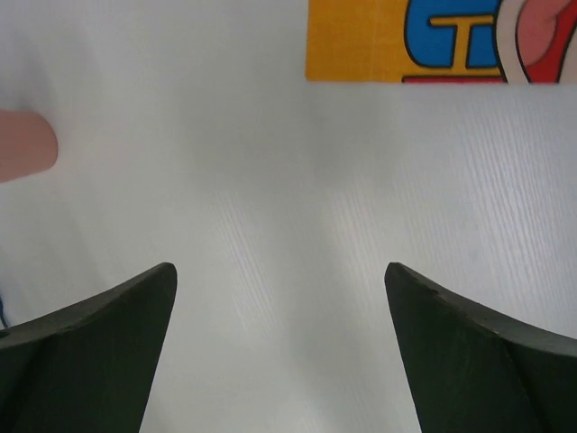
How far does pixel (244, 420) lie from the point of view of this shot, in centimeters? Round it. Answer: 37
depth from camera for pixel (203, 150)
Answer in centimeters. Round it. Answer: 30
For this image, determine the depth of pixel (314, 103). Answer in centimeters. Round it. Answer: 26
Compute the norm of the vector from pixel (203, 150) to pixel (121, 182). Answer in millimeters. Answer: 97
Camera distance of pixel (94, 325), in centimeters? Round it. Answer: 9
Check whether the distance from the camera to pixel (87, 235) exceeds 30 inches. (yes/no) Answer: No
